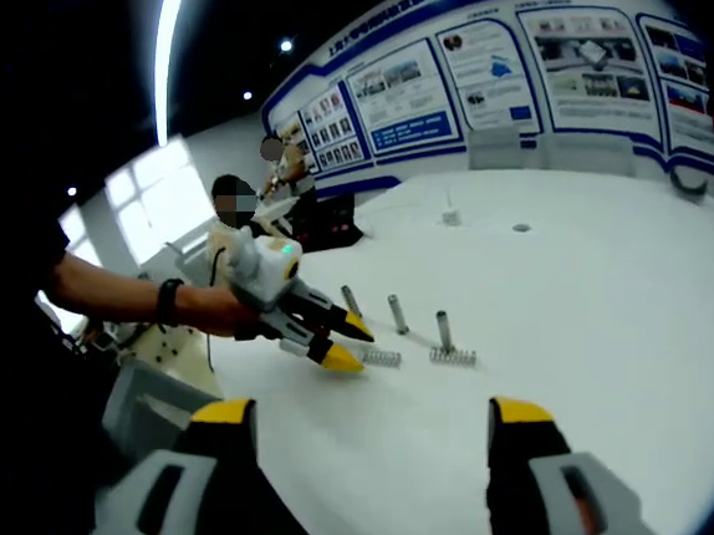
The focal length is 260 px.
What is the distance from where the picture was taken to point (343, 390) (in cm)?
28.4

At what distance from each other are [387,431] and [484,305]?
0.21m

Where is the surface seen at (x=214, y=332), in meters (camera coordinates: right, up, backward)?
(-0.177, -0.078, -0.282)

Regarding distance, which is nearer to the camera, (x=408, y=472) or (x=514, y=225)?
(x=408, y=472)

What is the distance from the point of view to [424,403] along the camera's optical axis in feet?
0.76

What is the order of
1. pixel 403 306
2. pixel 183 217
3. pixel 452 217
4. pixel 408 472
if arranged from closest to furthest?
pixel 408 472 < pixel 403 306 < pixel 452 217 < pixel 183 217

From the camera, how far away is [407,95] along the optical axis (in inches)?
83.27

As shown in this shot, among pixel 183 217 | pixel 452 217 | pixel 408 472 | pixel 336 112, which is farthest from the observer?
pixel 183 217

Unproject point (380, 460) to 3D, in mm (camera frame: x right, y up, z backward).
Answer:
(18, -176, -191)

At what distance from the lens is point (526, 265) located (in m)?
0.36

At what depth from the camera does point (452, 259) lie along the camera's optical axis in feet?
1.49

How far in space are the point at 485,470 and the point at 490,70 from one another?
235.6 cm

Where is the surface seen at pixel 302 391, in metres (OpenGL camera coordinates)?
(-0.071, -0.157, -0.303)

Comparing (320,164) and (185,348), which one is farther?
(320,164)

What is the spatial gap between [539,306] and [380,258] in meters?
0.35

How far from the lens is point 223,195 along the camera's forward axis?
1100 millimetres

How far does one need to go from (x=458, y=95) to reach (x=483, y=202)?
1.80 m

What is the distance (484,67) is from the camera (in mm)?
1446

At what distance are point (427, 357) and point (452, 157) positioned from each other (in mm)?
2385

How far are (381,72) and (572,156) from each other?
221.7 centimetres

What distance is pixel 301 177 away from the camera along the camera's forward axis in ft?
8.56

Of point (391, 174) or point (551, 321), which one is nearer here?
point (551, 321)

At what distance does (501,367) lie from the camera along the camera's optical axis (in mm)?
229
